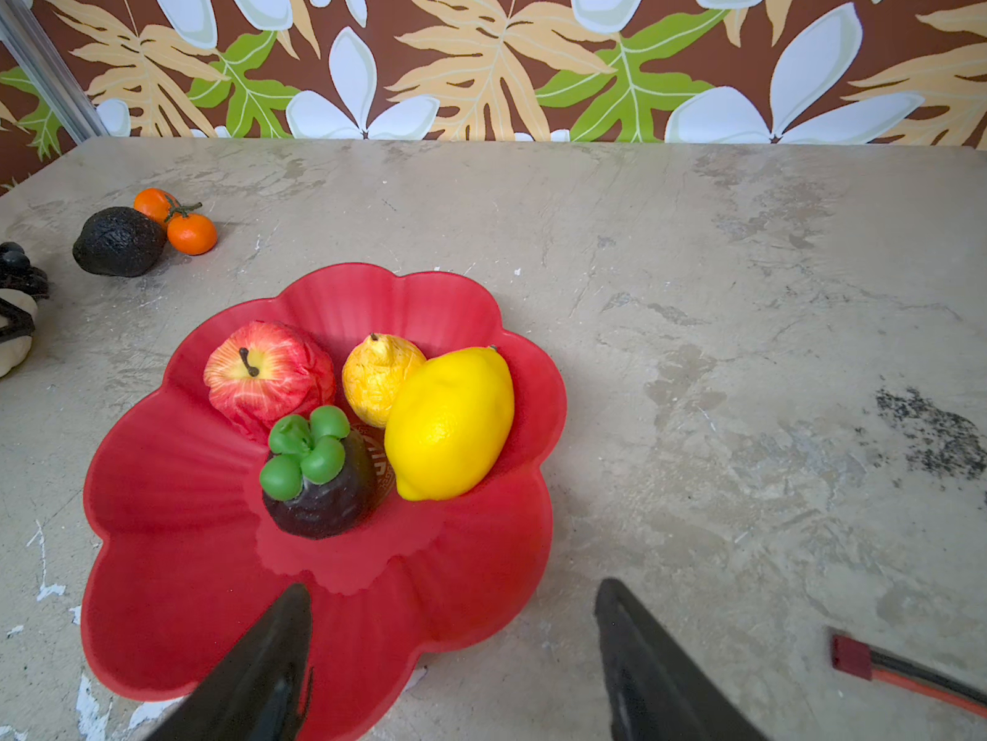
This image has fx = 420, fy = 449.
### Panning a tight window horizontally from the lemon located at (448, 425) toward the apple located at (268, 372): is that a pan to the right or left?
left

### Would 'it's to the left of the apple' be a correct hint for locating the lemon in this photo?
no

